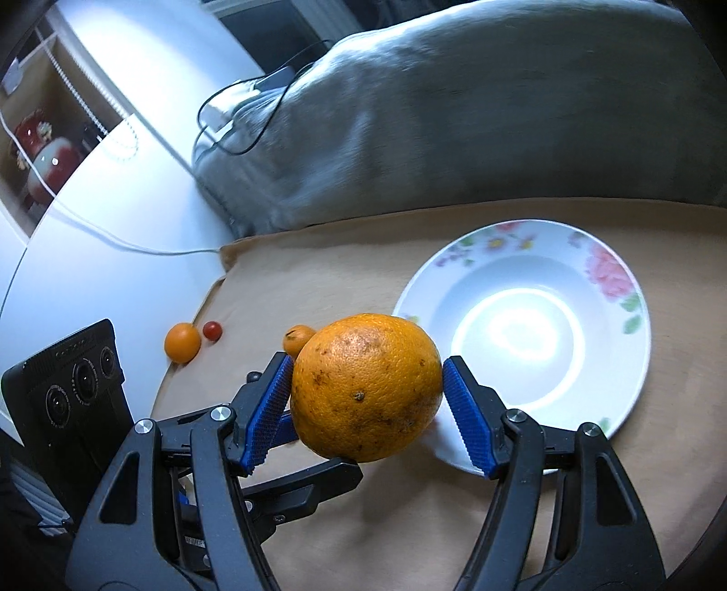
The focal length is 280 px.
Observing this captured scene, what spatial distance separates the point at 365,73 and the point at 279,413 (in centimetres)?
23.4

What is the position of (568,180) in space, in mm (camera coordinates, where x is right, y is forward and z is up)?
(172, 178, 90)

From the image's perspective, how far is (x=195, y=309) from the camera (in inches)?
18.48

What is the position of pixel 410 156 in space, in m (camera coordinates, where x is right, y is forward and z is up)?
(0.039, 0.222, 0.113)

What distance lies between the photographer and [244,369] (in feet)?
1.04

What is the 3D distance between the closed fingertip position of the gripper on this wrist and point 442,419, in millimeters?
70

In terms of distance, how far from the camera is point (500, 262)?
0.20m

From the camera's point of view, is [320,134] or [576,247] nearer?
[576,247]

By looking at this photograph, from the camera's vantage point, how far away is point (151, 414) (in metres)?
0.38

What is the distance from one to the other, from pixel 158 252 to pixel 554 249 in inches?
22.17

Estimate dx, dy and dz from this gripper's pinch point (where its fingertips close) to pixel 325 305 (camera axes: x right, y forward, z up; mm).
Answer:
(-45, 175, 17)

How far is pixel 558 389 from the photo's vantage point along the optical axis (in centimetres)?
13.4

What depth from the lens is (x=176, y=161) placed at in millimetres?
405

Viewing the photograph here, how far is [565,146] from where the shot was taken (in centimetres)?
15.5

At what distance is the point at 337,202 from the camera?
308 millimetres

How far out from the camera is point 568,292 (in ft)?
0.52

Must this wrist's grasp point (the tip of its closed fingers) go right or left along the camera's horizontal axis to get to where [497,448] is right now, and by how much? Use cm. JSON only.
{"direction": "right", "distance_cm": 3.4}

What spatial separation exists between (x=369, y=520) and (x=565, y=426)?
0.468ft

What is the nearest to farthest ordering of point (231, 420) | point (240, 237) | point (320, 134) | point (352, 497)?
point (231, 420) < point (352, 497) < point (320, 134) < point (240, 237)

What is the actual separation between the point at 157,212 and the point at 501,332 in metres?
0.54

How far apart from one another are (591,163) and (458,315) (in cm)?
17.2

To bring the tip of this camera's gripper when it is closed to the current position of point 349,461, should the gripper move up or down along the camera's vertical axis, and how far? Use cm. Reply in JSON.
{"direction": "down", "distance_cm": 3.4}

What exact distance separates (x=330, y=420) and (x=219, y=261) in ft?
1.66

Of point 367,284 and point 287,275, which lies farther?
point 287,275

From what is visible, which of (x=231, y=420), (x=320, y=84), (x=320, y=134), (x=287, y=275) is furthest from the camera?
(x=287, y=275)

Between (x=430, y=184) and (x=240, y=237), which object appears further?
(x=240, y=237)

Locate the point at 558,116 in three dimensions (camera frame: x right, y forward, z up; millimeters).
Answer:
(140, 138, 124)
